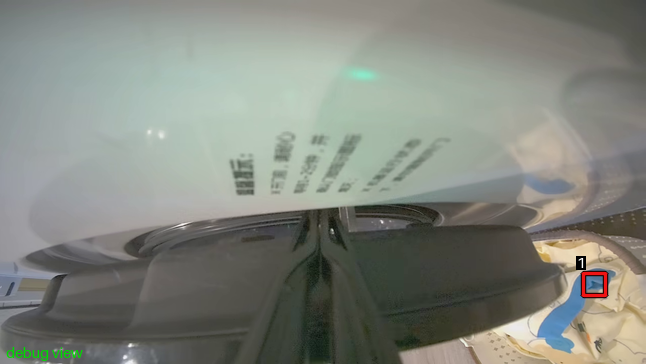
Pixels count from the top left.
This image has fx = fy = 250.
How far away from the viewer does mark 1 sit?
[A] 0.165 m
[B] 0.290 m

B

